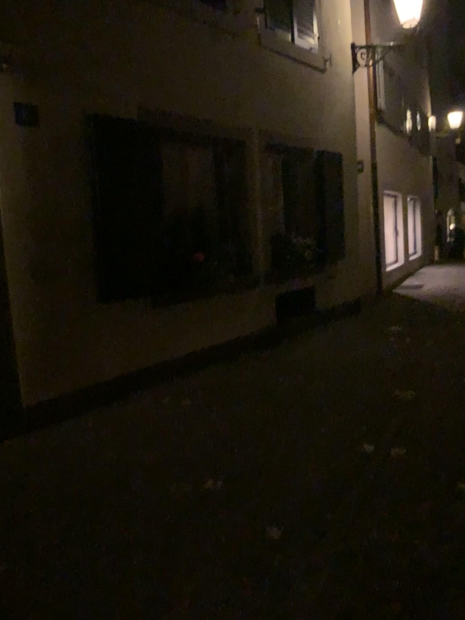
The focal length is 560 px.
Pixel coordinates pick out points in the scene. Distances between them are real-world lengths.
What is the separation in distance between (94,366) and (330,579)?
112 inches

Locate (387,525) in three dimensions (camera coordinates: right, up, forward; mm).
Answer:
(753, -1043, 2754)

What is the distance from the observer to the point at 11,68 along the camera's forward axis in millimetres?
3867

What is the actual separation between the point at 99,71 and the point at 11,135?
107 cm

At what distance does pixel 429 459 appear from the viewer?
342 cm

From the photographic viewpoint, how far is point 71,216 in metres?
4.38

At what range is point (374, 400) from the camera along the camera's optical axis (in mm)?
4489

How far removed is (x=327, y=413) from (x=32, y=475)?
7.00ft

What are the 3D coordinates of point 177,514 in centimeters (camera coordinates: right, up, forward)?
(-29, -106, 292)

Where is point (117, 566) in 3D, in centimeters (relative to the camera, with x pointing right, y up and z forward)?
(-51, -115, 253)

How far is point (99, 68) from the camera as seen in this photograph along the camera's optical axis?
14.8 ft

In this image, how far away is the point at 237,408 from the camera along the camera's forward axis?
4414 mm

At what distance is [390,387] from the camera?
188 inches

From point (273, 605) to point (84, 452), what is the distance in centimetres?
184

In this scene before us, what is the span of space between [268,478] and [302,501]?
0.32 metres

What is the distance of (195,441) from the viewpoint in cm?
384

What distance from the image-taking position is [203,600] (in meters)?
2.32

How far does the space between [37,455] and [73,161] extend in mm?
2225
